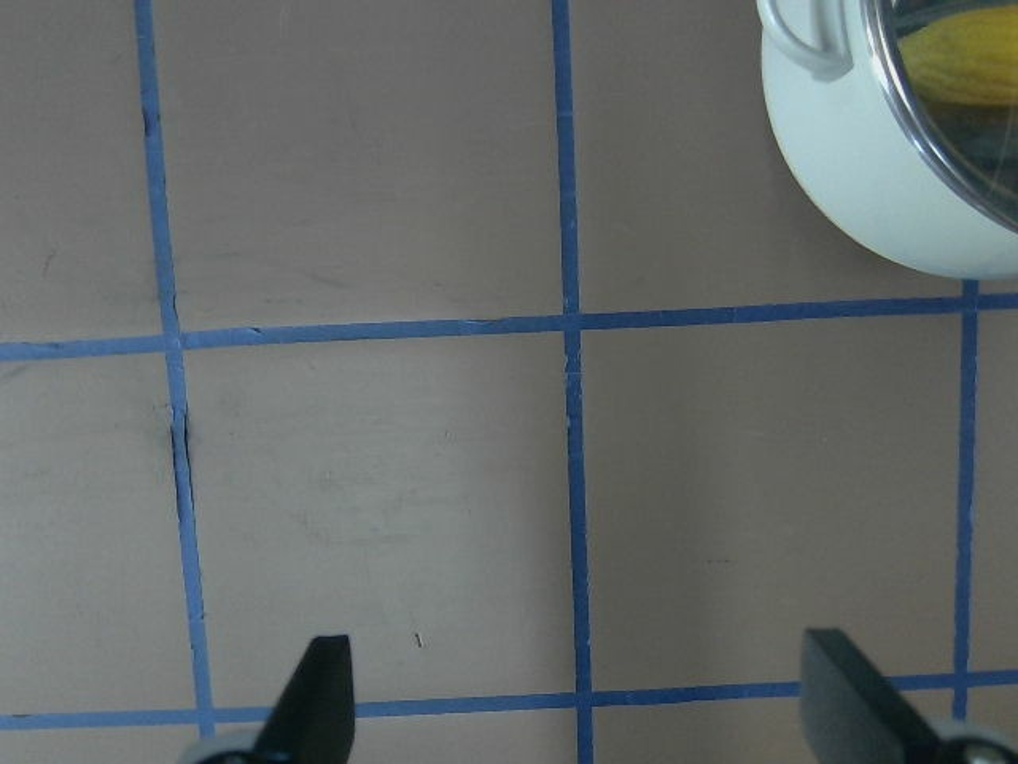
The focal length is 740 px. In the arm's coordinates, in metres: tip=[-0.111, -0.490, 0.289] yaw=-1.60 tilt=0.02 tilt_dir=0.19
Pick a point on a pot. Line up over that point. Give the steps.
Pot: at (907, 159)
Spot straight below the gripper: (535, 436)
Error right in the picture ≈ 0.156 m
Error up in the picture ≈ 0.138 m
Picture right, in the arm's axes = (cos(yaw), sin(yaw)) = (cos(-1.60), sin(-1.60)) = (-0.029, -1.000)
Picture up, in the arm's axes = (-sin(yaw), cos(yaw)) = (1.000, -0.029)
Move = error right · picture right + error up · picture up = 0.156 · (-0.029, -1.000) + 0.138 · (1.000, -0.029) = (0.133, -0.160) m
Goal = tip + move = (-0.111, -0.490) + (0.133, -0.160) = (0.022, -0.650) m
Length of the move = √(0.133² + (-0.160)²) = 0.208 m
Lined up to begin with (within 0.02 m)? 0.208 ≥ 0.02, so no
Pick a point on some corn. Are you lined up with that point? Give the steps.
Corn: at (963, 56)
Spot straight below the gripper: (535, 436)
Error right in the picture ≈ 0.198 m
Error up in the picture ≈ 0.193 m
Picture right, in the arm's axes = (cos(yaw), sin(yaw)) = (cos(-1.60), sin(-1.60)) = (-0.029, -1.000)
Picture up, in the arm's axes = (-sin(yaw), cos(yaw)) = (1.000, -0.029)
Move = error right · picture right + error up · picture up = 0.198 · (-0.029, -1.000) + 0.193 · (1.000, -0.029) = (0.187, -0.204) m
Goal = tip + move = (-0.111, -0.490) + (0.187, -0.204) = (0.076, -0.694) m
Length of the move = √(0.187² + (-0.204)²) = 0.277 m
Lined up (within 0.02 m)? 0.277 ≥ 0.02, so no
